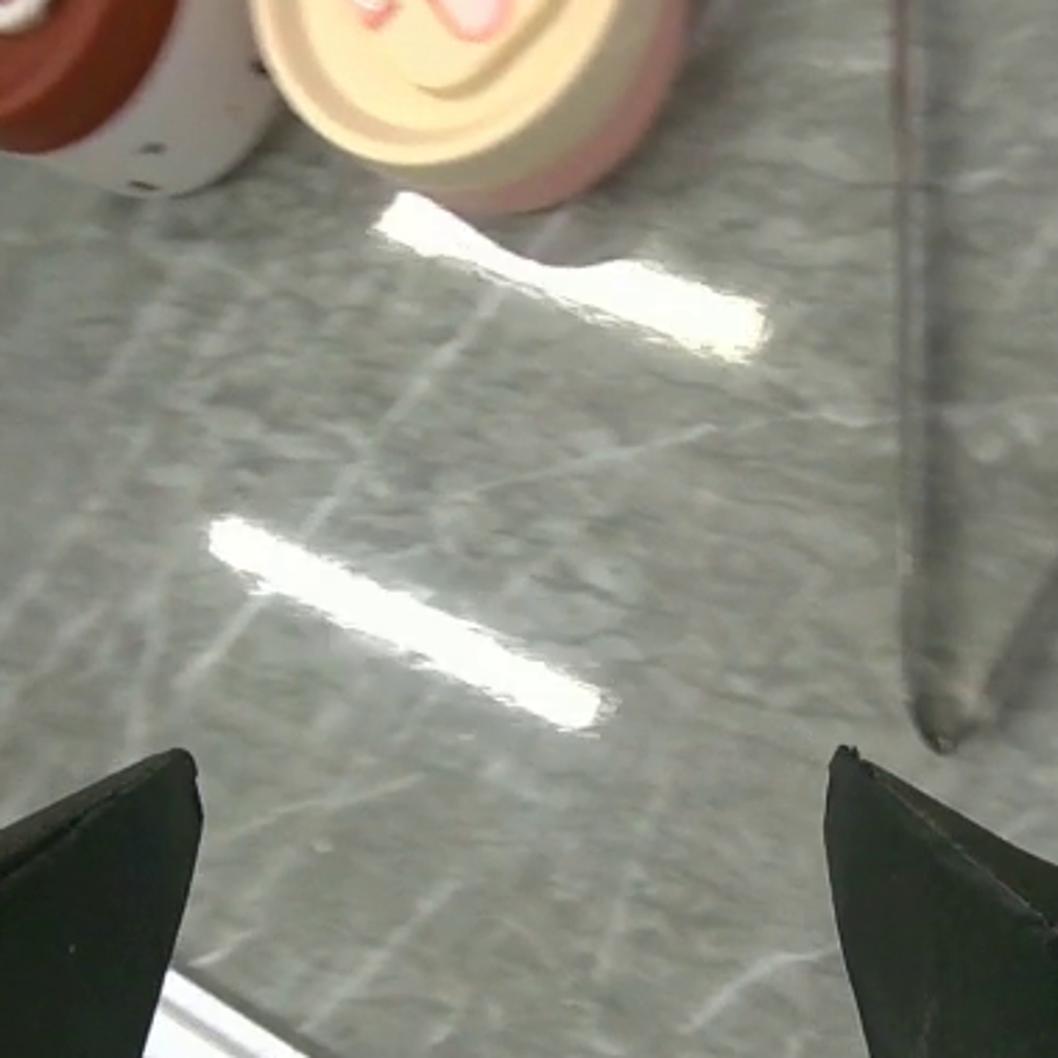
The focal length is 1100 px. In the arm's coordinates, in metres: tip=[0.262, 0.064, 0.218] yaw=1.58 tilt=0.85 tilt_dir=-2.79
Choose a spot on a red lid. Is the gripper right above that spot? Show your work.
Red lid: pixel (34, 90)
Where the gripper would land: (774, 650)
Gap right in the image ≈ -0.198 m
Gap up in the image ≈ 0.163 m
Image right, in the arm's axes = (cos(yaw), sin(yaw)) = (cos(1.58), sin(1.58)) = (-0.009, 1.000)
Image up, in the arm's axes = (-sin(yaw), cos(yaw)) = (-1.000, -0.009)
Move = gap right × image right + gap up × image up = -0.198 × (-0.009, 1.000) + 0.163 × (-1.000, -0.009) = (-0.161, -0.199) m
Goal = tip + move = (0.262, 0.064) + (-0.161, -0.199) = (0.101, -0.135) m
Distance to move = √((-0.161)² + (-0.199)²) = 0.256 m
Lined up (within 0.02 m)? 0.256 ≥ 0.02, so no
